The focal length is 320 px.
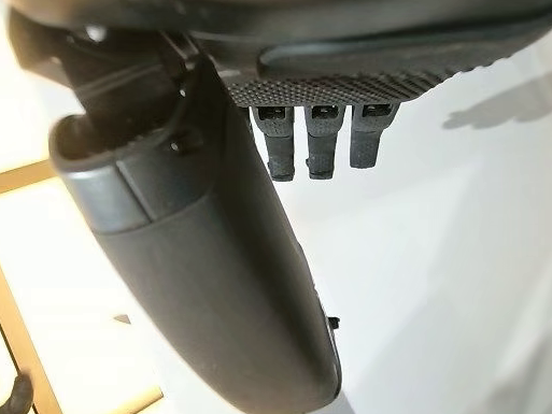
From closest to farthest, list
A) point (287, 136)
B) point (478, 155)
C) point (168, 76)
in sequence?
point (168, 76), point (287, 136), point (478, 155)

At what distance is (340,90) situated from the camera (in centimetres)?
8.5

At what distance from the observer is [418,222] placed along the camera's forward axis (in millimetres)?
325

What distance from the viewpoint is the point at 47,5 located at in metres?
0.05

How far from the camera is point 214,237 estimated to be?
0.06m

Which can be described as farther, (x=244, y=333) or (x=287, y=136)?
(x=287, y=136)

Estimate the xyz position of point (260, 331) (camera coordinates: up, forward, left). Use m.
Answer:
(-0.027, 0.069, 0.003)

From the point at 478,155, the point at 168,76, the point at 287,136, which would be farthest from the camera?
the point at 478,155

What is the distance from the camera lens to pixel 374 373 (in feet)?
0.81

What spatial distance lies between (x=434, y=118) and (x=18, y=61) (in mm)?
425

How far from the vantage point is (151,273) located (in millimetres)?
61

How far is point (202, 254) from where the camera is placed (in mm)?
59

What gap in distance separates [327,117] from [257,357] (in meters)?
0.10

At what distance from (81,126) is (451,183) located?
38.4 centimetres

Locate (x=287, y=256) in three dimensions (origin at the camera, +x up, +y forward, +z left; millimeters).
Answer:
(-11, 70, -3)

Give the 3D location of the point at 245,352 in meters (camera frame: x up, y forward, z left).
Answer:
(-0.033, 0.071, 0.007)

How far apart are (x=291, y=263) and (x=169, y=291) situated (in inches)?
1.01

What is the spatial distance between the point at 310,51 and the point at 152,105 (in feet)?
0.09

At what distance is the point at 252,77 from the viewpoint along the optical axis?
0.229 feet

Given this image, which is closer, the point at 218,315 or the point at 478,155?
the point at 218,315

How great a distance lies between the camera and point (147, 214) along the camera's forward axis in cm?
5.4

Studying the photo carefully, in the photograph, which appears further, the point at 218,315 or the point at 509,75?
the point at 509,75
